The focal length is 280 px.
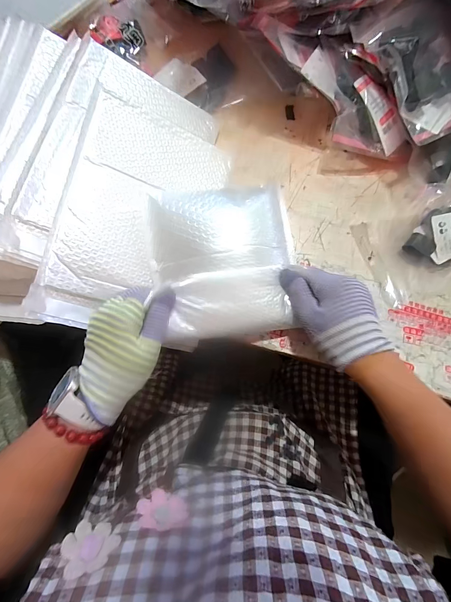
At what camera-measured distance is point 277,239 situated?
1.111 ft

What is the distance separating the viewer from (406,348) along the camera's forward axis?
0.35 metres

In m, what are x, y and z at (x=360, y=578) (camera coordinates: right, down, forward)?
(0.084, 0.173, 0.176)

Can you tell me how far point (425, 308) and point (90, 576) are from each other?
0.42m

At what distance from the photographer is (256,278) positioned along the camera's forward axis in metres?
0.32

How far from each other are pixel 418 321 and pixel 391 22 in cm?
37.2

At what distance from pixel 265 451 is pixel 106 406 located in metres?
0.21

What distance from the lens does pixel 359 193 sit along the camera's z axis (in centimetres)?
40.7

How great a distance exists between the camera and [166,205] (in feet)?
1.10

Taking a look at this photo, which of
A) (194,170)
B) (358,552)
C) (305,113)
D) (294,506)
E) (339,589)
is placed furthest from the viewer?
(305,113)

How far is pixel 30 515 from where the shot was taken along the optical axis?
0.27 m

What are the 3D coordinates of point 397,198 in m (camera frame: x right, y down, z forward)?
(0.245, -0.146, 0.403)

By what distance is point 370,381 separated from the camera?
27.9 centimetres

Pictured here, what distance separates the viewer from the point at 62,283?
0.31 meters

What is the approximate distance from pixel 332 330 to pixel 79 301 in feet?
0.91

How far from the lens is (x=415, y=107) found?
1.150 ft

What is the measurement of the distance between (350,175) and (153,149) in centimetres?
28.0

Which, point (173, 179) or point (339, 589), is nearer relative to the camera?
point (339, 589)

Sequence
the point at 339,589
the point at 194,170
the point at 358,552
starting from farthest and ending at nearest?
1. the point at 194,170
2. the point at 358,552
3. the point at 339,589

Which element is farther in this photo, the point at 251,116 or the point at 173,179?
the point at 251,116

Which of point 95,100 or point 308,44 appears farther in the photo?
point 308,44

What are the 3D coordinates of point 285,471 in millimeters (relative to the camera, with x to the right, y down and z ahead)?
(72, 207, 343)

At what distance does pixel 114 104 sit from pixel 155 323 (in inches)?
10.70
